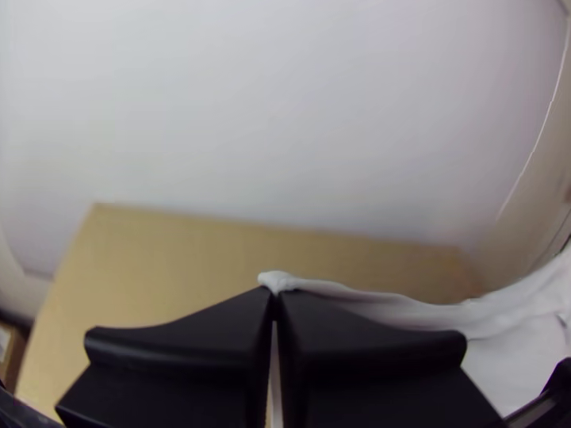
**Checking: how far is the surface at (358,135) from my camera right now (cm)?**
Estimated at 61.1 cm.

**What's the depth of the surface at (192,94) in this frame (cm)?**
Estimated at 47.7 cm.

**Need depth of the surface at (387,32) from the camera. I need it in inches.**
The depth is 18.0 in.

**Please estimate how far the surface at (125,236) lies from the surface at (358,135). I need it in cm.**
I get 56.5 cm.

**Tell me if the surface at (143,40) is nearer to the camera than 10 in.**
nope

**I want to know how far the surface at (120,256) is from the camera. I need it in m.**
That's 0.458 m.

